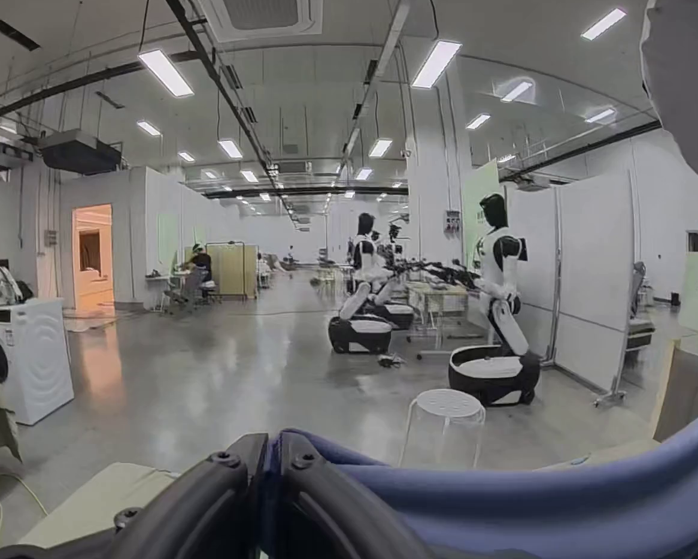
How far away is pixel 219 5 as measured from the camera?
7.049 feet

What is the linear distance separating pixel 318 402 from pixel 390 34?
4862mm

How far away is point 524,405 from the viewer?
2417 millimetres

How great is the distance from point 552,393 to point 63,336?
159.54 inches

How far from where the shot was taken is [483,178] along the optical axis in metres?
3.71

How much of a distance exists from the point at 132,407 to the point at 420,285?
3.50 meters

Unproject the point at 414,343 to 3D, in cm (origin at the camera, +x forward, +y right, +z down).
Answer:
(437.4, 87.0, 81.9)

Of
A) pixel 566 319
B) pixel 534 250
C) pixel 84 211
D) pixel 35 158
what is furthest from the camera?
pixel 84 211

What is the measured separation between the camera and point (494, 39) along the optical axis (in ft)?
17.36

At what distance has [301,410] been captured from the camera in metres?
2.44

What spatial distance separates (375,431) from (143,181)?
6.69 meters

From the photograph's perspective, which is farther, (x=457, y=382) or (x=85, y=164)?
(x=85, y=164)

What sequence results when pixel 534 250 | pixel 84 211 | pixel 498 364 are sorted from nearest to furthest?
pixel 498 364, pixel 534 250, pixel 84 211

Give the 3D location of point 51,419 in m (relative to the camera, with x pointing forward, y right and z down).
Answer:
(1.651, -2.103, 1.031)

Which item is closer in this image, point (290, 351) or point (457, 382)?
point (457, 382)

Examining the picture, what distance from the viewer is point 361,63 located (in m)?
6.26

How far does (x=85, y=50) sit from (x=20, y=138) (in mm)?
2219

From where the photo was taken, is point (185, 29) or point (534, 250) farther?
point (534, 250)

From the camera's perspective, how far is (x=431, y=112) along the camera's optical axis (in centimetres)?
594.6

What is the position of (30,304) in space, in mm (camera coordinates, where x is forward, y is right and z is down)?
(1561, -2093, 153)

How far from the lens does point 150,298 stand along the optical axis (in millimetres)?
6260

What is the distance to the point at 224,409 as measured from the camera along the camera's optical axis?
2.34 metres

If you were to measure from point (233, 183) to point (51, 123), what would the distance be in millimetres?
4666
